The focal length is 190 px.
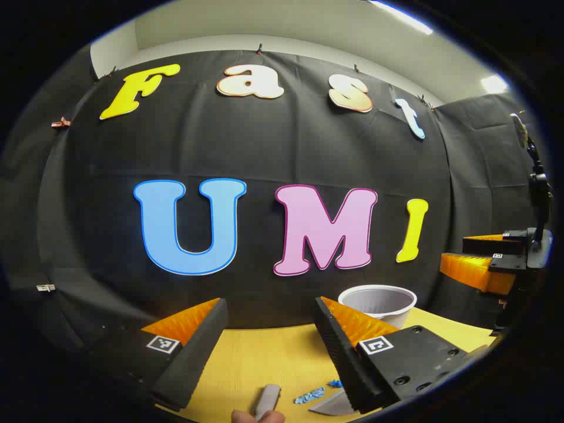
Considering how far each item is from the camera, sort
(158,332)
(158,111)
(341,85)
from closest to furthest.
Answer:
(158,332), (158,111), (341,85)

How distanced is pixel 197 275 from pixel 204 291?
65mm

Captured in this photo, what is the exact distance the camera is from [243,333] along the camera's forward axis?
532mm

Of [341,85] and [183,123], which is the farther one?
[341,85]

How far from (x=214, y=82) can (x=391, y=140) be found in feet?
2.31

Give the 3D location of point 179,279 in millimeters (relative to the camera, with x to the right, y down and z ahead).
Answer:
(-298, 228, 458)

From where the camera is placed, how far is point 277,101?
1.686 ft

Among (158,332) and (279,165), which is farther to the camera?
(279,165)

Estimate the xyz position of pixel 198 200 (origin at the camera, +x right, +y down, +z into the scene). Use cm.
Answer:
(-22.4, -3.4, 46.8)

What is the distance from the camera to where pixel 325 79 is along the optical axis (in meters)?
0.56

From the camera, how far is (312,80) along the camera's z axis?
21.44 inches

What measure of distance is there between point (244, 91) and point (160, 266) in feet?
2.21

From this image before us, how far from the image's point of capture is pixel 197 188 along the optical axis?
0.47m

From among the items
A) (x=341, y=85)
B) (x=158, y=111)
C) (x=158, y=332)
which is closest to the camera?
(x=158, y=332)

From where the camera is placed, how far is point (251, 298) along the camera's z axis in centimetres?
51.9

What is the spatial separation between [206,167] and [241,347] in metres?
0.64

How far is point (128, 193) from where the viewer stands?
41.2 cm

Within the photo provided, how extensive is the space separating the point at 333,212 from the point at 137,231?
594 mm

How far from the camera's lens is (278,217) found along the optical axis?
1.722 feet

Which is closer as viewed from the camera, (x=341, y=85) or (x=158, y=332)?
(x=158, y=332)

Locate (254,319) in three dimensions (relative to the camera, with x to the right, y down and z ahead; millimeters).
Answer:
(-86, 410, 526)

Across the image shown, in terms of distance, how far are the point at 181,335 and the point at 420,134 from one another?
106.5 cm

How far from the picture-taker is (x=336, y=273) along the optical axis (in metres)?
0.58
